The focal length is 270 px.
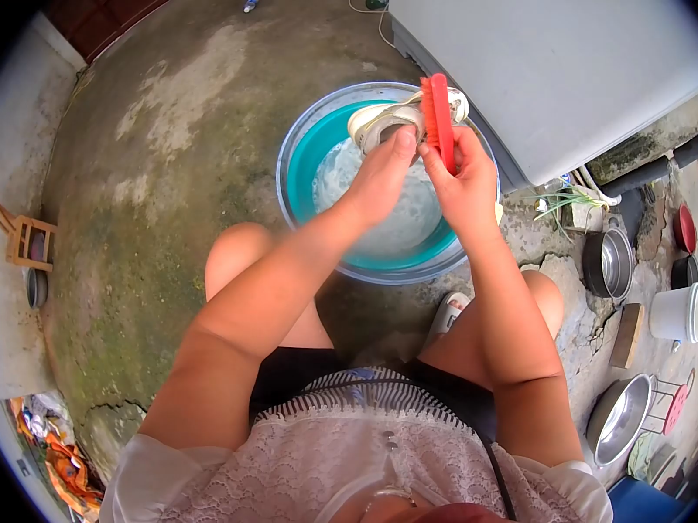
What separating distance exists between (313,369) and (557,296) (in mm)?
676

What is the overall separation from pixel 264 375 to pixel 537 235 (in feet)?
3.426

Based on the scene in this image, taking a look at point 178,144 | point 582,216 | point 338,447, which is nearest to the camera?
point 338,447

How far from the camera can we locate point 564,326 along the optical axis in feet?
2.487

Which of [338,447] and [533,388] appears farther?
[533,388]

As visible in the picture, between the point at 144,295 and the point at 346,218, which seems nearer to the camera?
the point at 346,218

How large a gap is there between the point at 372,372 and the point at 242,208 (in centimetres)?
66.6

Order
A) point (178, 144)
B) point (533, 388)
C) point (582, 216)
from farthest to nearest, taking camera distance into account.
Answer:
point (178, 144), point (582, 216), point (533, 388)

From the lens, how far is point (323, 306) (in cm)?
83.0

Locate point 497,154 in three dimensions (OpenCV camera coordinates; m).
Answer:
(0.461, -0.337, 0.699)

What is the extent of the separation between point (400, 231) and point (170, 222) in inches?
33.32

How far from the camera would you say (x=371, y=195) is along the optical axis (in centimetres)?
26.0

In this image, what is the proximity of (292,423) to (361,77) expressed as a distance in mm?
1119

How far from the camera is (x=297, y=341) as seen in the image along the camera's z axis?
392mm

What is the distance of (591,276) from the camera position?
2.514ft

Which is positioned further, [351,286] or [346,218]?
[351,286]

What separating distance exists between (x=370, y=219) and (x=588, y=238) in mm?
1165

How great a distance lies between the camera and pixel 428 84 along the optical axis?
0.198 m

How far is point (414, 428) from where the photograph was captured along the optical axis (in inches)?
8.91

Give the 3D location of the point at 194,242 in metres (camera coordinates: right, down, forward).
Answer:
(-0.545, -0.064, 0.829)

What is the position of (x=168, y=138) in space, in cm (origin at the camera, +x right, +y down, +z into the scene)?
(-80.0, -53.2, 88.5)

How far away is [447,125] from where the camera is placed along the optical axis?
0.240 meters

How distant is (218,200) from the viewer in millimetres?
833
